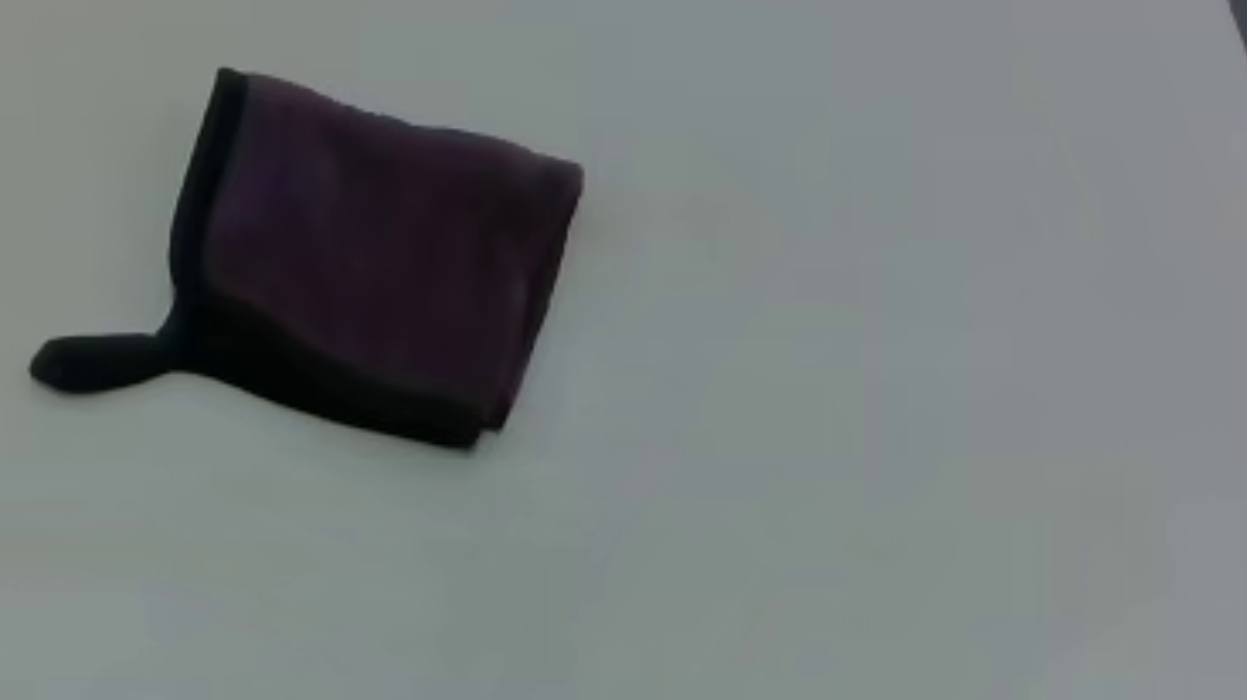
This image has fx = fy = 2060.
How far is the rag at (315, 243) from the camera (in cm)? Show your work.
Physical size ≈ 9.2 cm
Opposite edges: (272, 403), (352, 108)
Size in the image = √((352 − 272)² + (403 − 108)²) = 306 px
Distance = focal length × physical size / size in the image = 2060 × 9.2 / 306 = 61.9 cm
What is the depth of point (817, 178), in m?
0.66
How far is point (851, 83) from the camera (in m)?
0.69
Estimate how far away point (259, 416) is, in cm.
60.1
